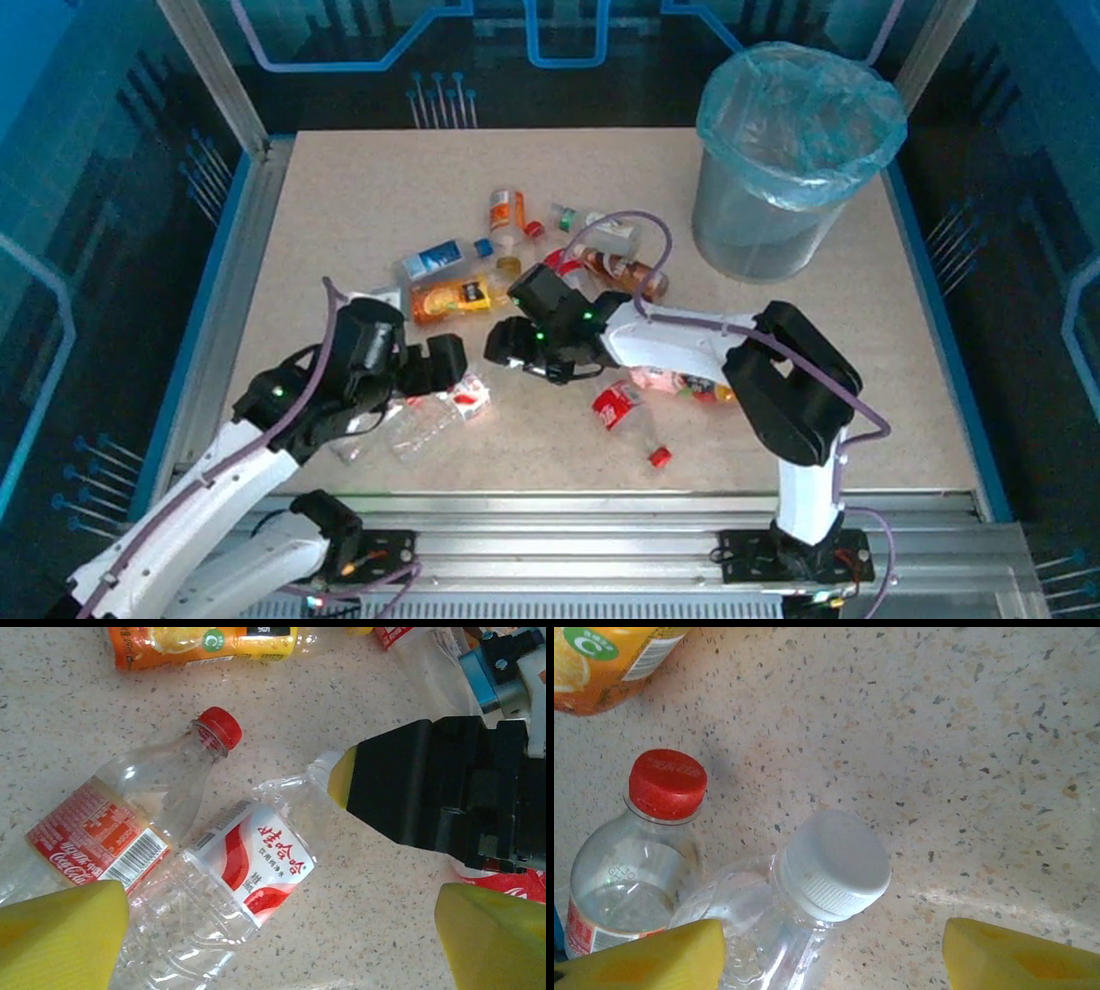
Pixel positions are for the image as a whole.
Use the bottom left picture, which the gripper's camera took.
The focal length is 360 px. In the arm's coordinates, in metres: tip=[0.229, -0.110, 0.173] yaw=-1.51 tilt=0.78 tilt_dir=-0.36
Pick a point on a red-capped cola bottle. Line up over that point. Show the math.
Red-capped cola bottle: pixel (128, 817)
Where the gripper would land: (205, 874)
Offset right in the image: about -0.042 m
Offset up in the image: about 0.029 m
Image right, in the arm's axes = (cos(yaw), sin(yaw)) = (cos(-1.51), sin(-1.51)) = (0.061, -0.998)
Image up, in the arm's axes = (-sin(yaw), cos(yaw)) = (0.998, 0.061)
Move = offset right * image right + offset up * image up = -0.042 * (0.061, -0.998) + 0.029 * (0.998, 0.061) = (0.026, 0.044) m
Target = tip + move = (0.229, -0.110) + (0.026, 0.044) = (0.255, -0.066) m
Distance to move = sqrt(0.026^2 + 0.044^2) = 0.051 m
Already lined up (within 0.02 m)? 0.051 >= 0.02, so no
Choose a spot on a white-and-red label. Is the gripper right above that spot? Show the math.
White-and-red label: pixel (248, 867)
Where the gripper would land: (205, 874)
Offset right in the image: about 0.021 m
Offset up in the image: about 0.004 m
Image right, in the arm's axes = (cos(yaw), sin(yaw)) = (cos(-1.51), sin(-1.51)) = (0.061, -0.998)
Image up, in the arm's axes = (-sin(yaw), cos(yaw)) = (0.998, 0.061)
Move = offset right * image right + offset up * image up = 0.021 * (0.061, -0.998) + 0.004 * (0.998, 0.061) = (0.005, -0.021) m
Target = tip + move = (0.229, -0.110) + (0.005, -0.021) = (0.234, -0.131) m
Distance to move = sqrt(0.005^2 + (-0.021)^2) = 0.022 m
Lined up (within 0.02 m)? 0.022 >= 0.02, so no
